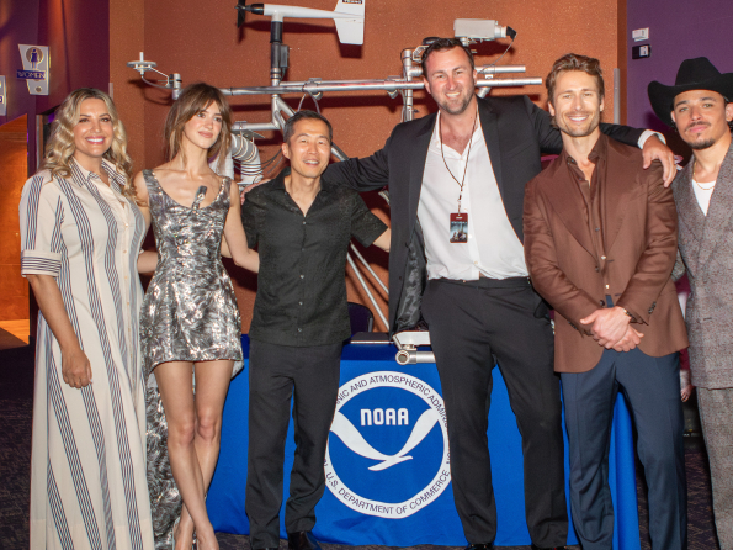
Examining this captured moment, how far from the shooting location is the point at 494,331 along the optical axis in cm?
240

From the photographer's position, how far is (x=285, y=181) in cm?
265

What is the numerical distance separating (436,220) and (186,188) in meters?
0.92

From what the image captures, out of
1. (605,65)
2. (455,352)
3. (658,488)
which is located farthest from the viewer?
(605,65)

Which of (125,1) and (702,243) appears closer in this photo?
(702,243)

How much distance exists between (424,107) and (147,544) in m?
3.10

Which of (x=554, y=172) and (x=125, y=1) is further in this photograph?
(x=125, y=1)

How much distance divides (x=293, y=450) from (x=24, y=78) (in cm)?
643

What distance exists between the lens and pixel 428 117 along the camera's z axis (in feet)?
8.76

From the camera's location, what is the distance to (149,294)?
8.08 ft

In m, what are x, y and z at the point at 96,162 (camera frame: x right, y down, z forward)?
(-0.99, -0.41, 2.56)

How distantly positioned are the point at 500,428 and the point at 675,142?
91.5 inches

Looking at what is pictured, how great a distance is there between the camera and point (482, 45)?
14.4 feet

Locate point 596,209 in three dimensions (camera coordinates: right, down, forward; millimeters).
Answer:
(748, -214, 2136)

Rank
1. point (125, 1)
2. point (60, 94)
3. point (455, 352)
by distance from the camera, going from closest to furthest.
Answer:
point (455, 352), point (125, 1), point (60, 94)

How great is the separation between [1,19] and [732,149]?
997 cm

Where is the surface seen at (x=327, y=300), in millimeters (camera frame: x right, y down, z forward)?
(-145, 95, 2535)

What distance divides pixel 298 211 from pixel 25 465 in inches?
100

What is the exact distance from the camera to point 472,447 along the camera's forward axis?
2468 millimetres

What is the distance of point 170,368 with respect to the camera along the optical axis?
241 cm

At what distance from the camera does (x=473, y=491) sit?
2.48 metres

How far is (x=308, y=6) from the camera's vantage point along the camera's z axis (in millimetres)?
4726

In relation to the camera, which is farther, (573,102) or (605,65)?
(605,65)
